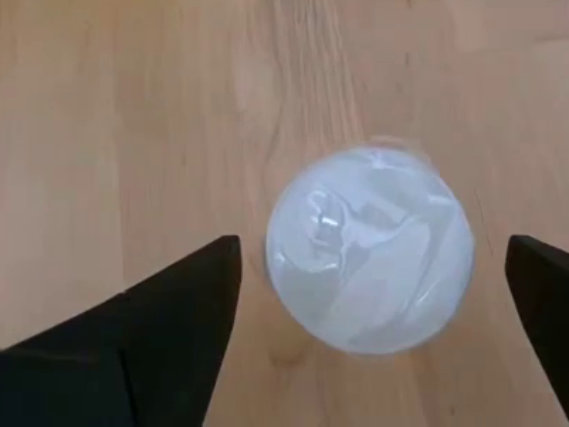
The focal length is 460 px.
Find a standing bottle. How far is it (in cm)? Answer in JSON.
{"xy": [371, 250], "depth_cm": 9.9}
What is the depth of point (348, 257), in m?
0.099
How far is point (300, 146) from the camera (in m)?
0.176
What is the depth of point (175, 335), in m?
0.072
